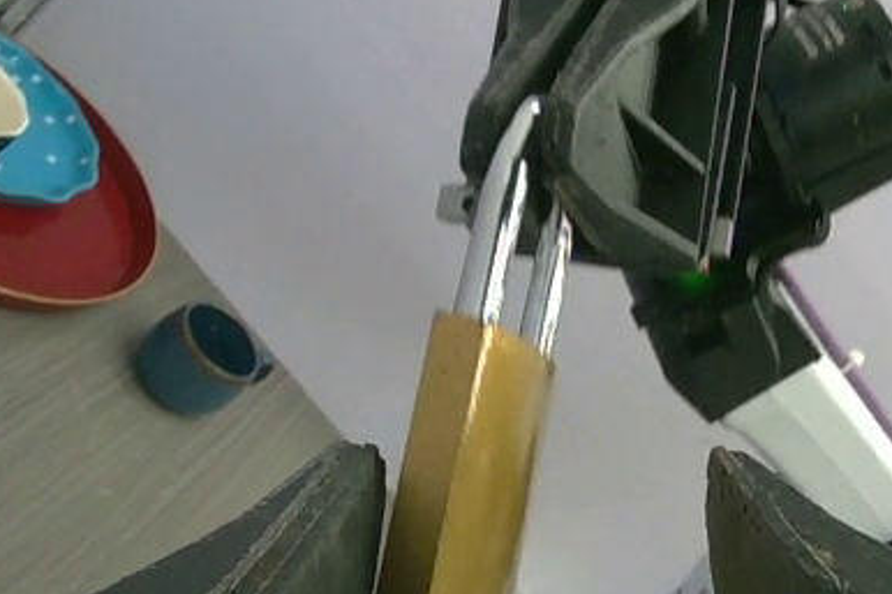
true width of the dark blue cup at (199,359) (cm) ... 9.1
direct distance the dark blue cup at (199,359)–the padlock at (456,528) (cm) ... 62.0
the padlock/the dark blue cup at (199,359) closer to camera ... padlock
